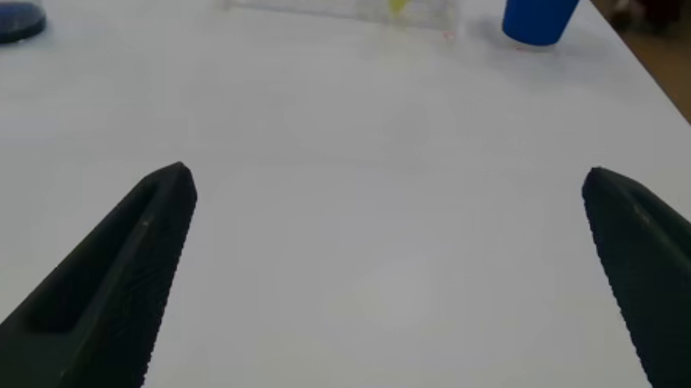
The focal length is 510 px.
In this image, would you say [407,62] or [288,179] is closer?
[288,179]

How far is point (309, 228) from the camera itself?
0.981 feet

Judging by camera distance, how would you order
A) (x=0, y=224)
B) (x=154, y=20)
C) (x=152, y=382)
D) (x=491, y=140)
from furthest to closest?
(x=154, y=20), (x=491, y=140), (x=0, y=224), (x=152, y=382)

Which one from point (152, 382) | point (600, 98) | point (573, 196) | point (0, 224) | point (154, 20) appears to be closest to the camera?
point (152, 382)

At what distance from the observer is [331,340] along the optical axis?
0.804 feet

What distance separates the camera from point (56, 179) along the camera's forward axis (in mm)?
312

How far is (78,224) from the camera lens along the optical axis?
28.7cm

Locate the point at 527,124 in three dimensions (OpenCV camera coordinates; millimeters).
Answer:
(144, -55, 399)

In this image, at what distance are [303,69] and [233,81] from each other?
6.1 cm

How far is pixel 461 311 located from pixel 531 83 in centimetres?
26.8

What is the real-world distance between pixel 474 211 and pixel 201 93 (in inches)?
8.94

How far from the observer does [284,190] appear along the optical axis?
1.056 feet

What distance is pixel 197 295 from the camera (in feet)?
0.85

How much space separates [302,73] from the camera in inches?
16.92

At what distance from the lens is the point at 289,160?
0.34 meters

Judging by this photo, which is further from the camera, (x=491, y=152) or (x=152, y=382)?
(x=491, y=152)

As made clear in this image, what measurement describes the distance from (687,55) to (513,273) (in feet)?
8.32

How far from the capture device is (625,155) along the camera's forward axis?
37.9 centimetres

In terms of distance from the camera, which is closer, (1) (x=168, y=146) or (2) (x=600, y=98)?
(1) (x=168, y=146)

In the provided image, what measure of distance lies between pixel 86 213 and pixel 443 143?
24.1 cm

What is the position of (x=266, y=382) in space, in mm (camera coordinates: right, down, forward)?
(-36, 85, 226)

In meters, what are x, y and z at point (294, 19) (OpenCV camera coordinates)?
(-0.051, -0.174, 0.504)

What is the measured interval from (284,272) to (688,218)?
10.76 inches
